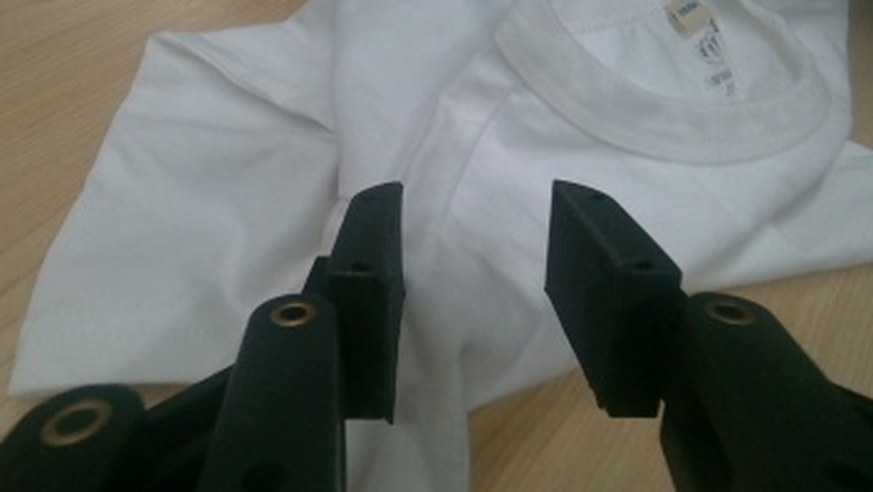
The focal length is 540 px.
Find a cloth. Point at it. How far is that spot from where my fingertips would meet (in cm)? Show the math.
Where the fingertips would meet: at (470, 226), depth ~ 11.2 cm
Cloth: at (476, 75), depth ~ 18.8 cm
Ahead = object depth - fingertip depth = 18.8 - 11.2 = 7.6 cm
Right of the fingertips ~ 0.9 cm
Down from the fingertips ~ -4.8 cm
Total distance = sqrt(ahead**2 + right**2 + down**2) = sqrt(7.6**2 + 0.9**2 + (-4.8)**2) = 9.0 cm
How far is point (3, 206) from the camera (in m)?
0.165
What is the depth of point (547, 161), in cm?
18.3
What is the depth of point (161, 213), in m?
0.168
